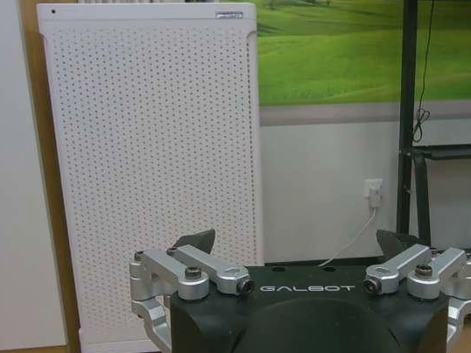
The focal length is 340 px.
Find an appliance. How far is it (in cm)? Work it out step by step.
Pixel: (151, 170)
Endpoints: (62, 180), (260, 170)
Apparent span = √((260 - 62)² + (180 - 170)²) = 198 px
Physical span ≈ 54.7 cm
Depth = focal length · physical span / apparent span = 340 · 54.7 / 198 = 93.9 cm
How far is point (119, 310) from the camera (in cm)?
101.9
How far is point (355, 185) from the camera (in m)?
1.56
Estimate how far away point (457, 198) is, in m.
1.60
